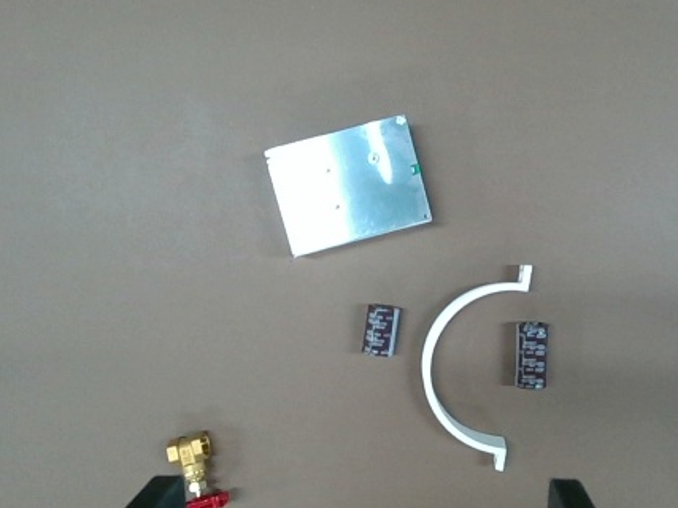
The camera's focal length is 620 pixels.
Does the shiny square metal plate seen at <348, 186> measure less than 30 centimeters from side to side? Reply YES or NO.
YES
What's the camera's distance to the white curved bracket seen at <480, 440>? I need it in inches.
23.2
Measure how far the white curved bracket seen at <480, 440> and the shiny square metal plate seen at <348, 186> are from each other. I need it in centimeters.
27.0
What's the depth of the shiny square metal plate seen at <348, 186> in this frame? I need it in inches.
21.7
